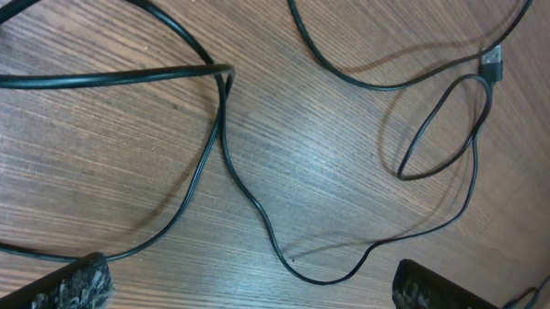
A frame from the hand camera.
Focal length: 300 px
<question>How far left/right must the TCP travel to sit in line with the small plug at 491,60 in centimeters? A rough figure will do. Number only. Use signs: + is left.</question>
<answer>-19</answer>
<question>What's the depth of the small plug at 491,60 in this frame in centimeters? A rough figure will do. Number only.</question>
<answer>24</answer>
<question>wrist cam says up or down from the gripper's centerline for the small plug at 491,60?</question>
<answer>up</answer>
